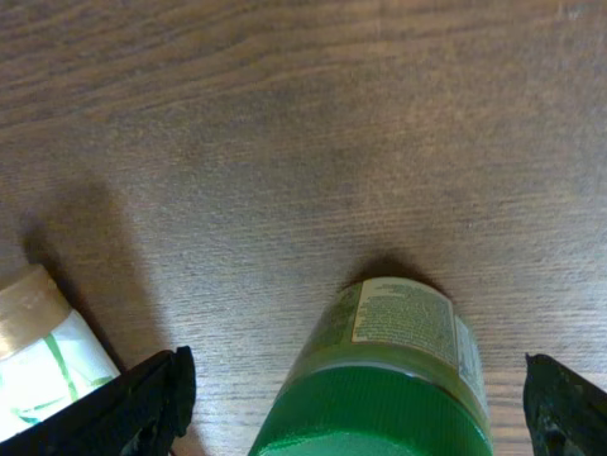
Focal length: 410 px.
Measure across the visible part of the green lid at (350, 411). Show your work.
True size ≈ 5.0 cm
Endpoints: (271, 411), (465, 411)
Apparent size = 465 − 271 = 194 px
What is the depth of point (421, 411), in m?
0.095
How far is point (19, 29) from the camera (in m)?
0.166
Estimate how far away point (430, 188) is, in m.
0.151
